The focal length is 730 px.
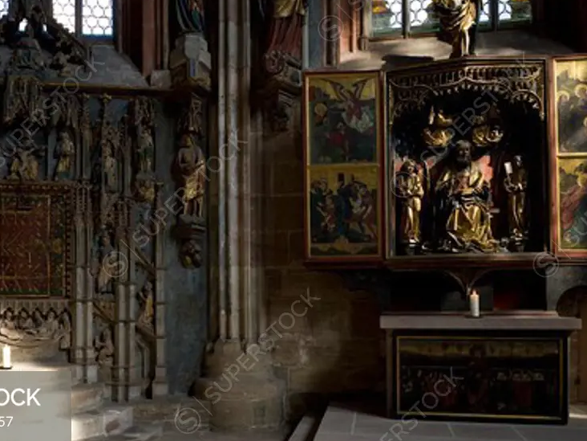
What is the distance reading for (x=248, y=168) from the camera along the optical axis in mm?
9111

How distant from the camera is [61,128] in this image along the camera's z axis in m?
9.02

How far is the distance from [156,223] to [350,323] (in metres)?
2.74

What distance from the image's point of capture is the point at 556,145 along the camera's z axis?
7793mm

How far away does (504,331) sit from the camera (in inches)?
289

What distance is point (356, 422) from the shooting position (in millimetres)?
7376

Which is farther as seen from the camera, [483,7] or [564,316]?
[483,7]

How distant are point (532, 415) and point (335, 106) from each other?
3.82m

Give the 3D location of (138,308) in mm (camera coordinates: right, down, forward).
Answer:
(-1957, 1113, 9083)

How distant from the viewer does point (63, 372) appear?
27.1 ft

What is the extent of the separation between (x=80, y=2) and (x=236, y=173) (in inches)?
131

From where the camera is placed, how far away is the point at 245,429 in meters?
8.52

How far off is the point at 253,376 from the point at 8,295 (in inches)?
125

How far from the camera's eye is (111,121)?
918 cm

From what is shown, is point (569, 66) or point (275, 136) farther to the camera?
point (275, 136)

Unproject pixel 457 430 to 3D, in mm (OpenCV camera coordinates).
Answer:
(1569, 2008, 7092)

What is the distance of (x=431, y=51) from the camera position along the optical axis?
955cm

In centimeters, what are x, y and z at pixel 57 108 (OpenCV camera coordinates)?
(-292, -138, 885)

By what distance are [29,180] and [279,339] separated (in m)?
3.70

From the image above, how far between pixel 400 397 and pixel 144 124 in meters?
4.55
